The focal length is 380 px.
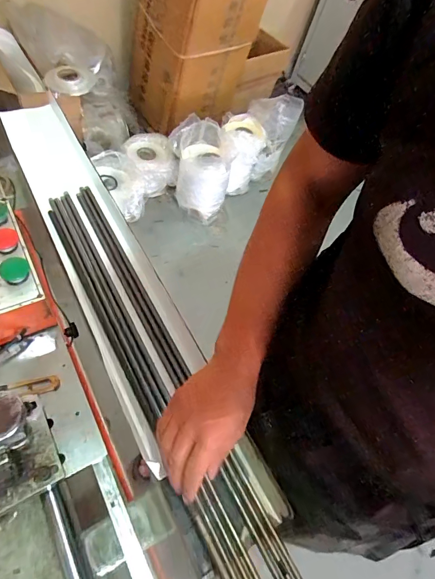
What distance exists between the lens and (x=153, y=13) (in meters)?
1.818

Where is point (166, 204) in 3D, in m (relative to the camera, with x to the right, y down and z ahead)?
(-0.254, -0.429, 1.837)

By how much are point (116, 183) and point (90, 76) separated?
2.019ft

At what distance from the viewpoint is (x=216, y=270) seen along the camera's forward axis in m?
1.683

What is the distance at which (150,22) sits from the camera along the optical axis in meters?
1.841

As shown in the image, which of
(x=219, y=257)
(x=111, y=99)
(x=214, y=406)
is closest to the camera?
(x=214, y=406)

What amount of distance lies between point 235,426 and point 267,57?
2.458 meters

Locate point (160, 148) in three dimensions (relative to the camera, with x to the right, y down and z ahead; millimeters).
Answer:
(-284, -696, 1788)

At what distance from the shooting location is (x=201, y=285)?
1.631 metres

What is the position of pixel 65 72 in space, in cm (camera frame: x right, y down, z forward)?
(-69.9, -99.7, 162.8)

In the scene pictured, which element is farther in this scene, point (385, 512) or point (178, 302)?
point (178, 302)

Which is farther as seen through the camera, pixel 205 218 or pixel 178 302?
pixel 205 218

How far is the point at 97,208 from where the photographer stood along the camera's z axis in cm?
77.3

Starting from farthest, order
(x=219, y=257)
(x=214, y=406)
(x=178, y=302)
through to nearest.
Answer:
(x=219, y=257)
(x=178, y=302)
(x=214, y=406)

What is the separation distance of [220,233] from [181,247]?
0.214m

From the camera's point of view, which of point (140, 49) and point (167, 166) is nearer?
point (167, 166)

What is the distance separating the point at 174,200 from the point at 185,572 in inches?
56.59

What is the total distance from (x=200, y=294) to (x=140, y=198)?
0.526 m

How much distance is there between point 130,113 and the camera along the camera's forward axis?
2.117m

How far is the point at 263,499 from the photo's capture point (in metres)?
0.550

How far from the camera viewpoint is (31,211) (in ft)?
3.279

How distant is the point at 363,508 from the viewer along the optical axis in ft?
1.495

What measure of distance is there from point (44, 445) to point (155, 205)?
137.6cm
